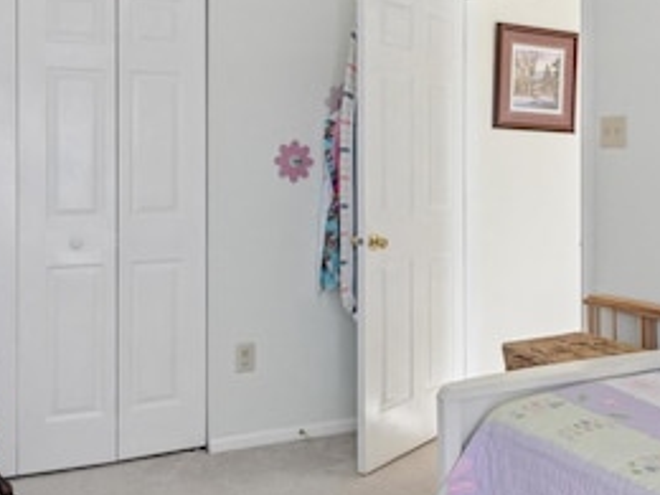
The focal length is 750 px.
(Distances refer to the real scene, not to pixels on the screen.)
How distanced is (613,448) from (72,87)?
2269 mm

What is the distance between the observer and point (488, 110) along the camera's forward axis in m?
3.54

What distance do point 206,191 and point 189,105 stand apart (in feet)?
1.20

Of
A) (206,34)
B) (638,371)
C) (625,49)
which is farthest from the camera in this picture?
(206,34)

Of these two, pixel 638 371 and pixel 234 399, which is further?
pixel 234 399

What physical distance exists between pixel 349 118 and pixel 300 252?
63 centimetres

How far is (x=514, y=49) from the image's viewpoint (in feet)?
11.6

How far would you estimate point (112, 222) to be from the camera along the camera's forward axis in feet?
9.69

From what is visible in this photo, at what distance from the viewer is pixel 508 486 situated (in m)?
1.58

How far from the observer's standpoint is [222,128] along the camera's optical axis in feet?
10.1

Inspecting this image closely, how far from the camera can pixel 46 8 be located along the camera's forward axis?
273cm

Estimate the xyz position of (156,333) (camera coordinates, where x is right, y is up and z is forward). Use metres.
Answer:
(-0.71, -0.34, 3.08)

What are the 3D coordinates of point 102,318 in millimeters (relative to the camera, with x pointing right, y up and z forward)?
(-902, -269, 2986)

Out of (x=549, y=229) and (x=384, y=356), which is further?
(x=549, y=229)

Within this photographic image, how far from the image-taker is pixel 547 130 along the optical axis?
3.71 meters

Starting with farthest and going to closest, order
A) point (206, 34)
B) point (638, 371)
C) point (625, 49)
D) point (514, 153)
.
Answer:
point (514, 153) > point (206, 34) > point (625, 49) > point (638, 371)

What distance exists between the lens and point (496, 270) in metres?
3.67

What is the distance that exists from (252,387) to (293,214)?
0.76 metres

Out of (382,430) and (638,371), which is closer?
(638,371)

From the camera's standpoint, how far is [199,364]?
10.4ft

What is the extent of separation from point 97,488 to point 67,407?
1.09ft

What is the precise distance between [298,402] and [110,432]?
31.7 inches

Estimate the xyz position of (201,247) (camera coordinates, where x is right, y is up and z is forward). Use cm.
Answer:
(-54, 1, 311)
